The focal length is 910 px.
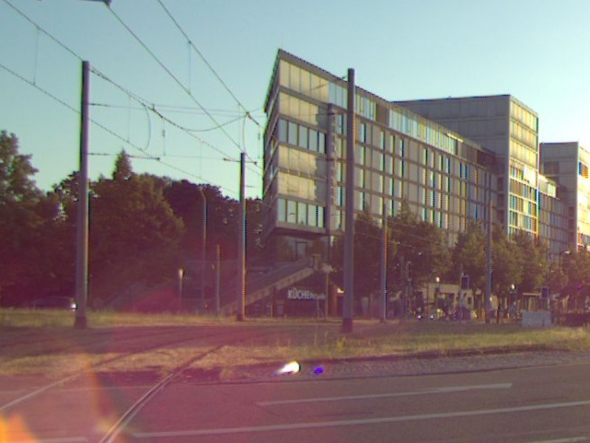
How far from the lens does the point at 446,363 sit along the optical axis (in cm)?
1687

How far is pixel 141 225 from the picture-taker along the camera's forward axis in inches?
3004

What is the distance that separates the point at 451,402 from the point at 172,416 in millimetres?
3505

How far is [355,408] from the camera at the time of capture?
11.2 m

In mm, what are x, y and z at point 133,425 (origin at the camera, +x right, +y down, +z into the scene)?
(-1573, 1995, 9769)

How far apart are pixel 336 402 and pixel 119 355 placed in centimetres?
734

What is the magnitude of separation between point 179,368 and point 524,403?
20.5ft

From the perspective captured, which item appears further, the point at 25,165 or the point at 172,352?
the point at 25,165

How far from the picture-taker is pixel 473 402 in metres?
11.6

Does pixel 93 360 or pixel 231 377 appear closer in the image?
pixel 231 377

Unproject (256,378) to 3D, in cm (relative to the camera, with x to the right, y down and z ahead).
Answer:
(-56, 231, 1443)

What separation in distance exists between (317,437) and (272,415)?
135cm

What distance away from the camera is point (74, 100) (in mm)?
33389

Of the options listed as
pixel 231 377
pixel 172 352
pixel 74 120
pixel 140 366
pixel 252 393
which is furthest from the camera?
pixel 74 120

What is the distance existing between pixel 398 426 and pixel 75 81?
25889 millimetres

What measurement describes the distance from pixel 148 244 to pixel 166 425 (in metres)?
67.4

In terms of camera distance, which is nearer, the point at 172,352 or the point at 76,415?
the point at 76,415

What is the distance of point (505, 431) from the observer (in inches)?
369

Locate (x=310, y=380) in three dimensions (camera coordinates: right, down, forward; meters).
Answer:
(0.25, 2.36, 14.25)

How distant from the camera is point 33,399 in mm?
11914

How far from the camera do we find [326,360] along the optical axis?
674 inches

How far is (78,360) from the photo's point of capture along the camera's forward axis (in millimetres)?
17028

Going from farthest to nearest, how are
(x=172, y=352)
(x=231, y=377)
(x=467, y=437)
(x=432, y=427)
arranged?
(x=172, y=352), (x=231, y=377), (x=432, y=427), (x=467, y=437)
